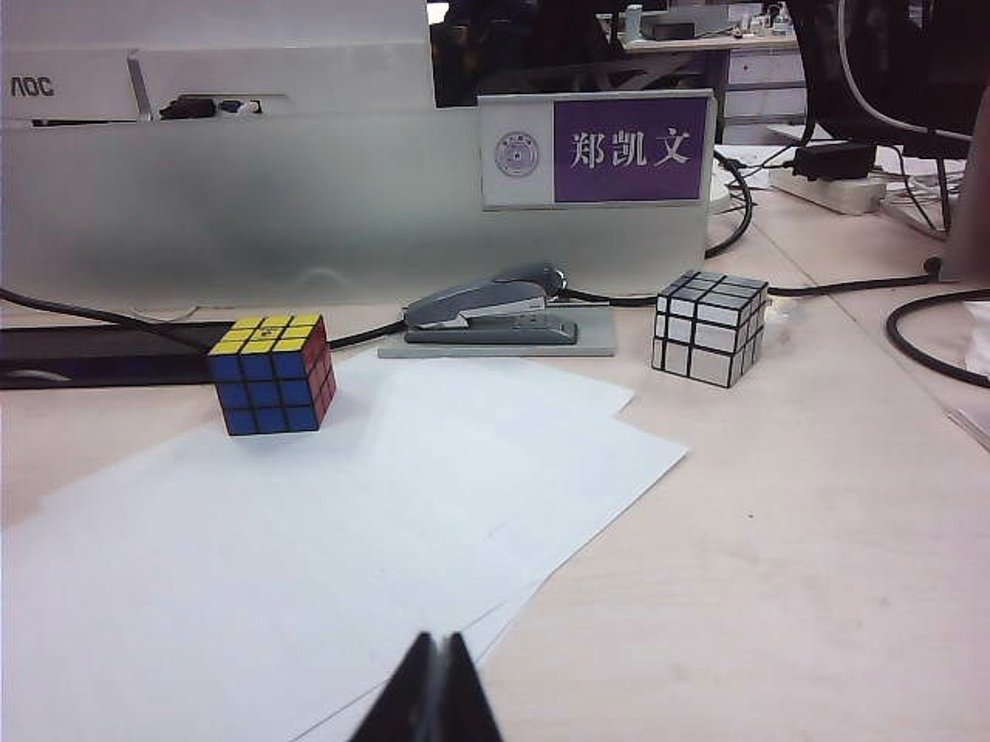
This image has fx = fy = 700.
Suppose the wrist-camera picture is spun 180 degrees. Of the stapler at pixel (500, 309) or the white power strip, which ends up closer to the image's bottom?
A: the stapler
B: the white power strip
B: the white power strip
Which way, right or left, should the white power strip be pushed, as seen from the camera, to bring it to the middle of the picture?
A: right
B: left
B: left
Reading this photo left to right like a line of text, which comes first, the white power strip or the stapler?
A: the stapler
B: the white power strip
A: the stapler
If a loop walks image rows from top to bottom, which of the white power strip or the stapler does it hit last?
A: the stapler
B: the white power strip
A: the stapler
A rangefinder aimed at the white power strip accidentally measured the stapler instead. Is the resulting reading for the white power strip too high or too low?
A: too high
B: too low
B: too low
